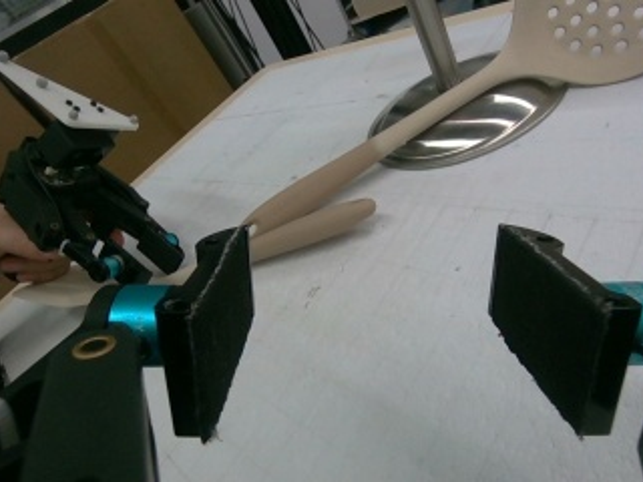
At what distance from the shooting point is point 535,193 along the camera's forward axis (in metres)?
0.222

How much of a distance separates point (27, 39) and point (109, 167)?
0.590m

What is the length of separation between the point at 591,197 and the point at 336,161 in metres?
0.156

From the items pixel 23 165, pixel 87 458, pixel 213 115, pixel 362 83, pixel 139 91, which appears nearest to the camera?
pixel 87 458

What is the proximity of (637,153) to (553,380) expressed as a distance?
18.3 centimetres

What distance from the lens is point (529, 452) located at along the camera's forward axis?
0.142 m

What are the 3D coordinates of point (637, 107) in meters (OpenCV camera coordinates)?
(0.170, -0.072, 0.230)

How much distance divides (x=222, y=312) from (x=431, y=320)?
135 mm

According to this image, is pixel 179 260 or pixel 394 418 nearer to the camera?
pixel 394 418

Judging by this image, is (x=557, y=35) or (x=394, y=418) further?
(x=557, y=35)

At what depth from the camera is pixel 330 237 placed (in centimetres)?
28.2

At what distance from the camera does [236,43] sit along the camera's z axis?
4.807 feet

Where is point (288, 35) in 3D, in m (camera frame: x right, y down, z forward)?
(-0.110, -0.691, 1.458)

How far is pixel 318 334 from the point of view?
0.745 feet

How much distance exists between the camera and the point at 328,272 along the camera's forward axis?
10.22 inches

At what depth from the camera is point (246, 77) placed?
7.064 feet

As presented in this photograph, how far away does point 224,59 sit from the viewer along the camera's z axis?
2.123 metres

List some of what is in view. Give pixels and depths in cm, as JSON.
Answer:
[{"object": "slotted spoon", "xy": [603, 35], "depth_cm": 25.5}]
